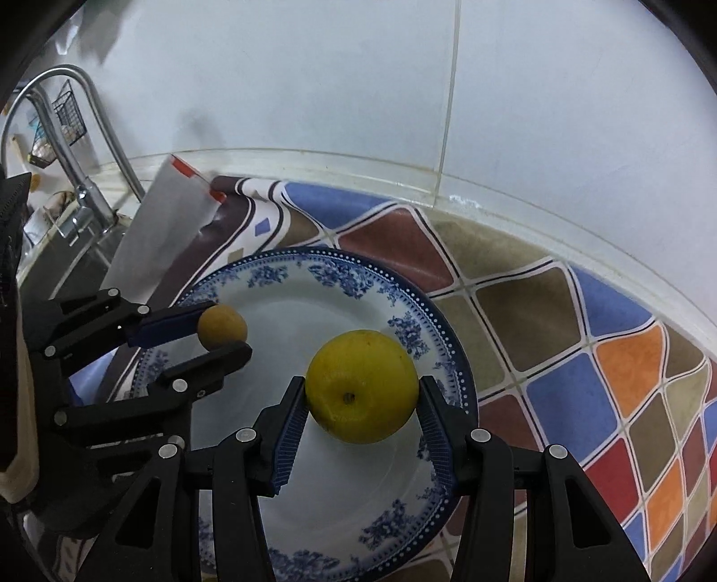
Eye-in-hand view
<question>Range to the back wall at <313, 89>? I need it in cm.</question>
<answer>Somewhere near 14.3 cm.</answer>
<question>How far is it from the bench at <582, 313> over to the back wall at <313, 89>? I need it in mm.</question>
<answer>Around 241 mm.</answer>
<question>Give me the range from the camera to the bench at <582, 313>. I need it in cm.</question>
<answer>Somewhere near 14.8 cm.</answer>
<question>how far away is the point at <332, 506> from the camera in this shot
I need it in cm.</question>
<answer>Maybe 11.5 cm.</answer>
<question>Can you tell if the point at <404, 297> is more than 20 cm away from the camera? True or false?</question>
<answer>false</answer>
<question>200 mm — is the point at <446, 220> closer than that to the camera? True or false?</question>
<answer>true</answer>
